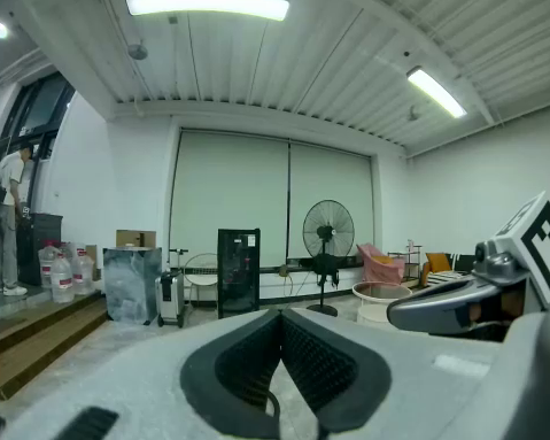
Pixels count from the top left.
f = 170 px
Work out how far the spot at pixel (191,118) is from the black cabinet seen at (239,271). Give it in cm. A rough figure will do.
That's roughly 235 centimetres.
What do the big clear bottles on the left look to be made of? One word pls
Plastic
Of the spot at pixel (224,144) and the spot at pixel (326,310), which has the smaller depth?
Pretty sure it's the spot at pixel (326,310).
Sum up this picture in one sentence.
A wide-angle view over dark gripper fingers shows a white-walled room with a standing fan, a black cabinet, a pink chair and some large water bottles.
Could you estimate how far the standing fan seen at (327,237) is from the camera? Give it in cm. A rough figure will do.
Looks like 207 centimetres.
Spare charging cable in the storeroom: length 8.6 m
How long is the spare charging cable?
The spare charging cable is 8.6 m long.
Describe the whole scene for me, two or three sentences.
It's a bright indoor space with white walls, a ribbed white ceiling and lit ceiling lights. Along the back are pale blinds, with a black cabinet, a standing fan and a pink chair in front of them. On the left, a person stands by a dark-framed door near some large bottles and wooden steps, and dark gripper fingers fill the bottom of the view.
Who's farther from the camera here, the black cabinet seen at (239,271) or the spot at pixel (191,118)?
The spot at pixel (191,118).
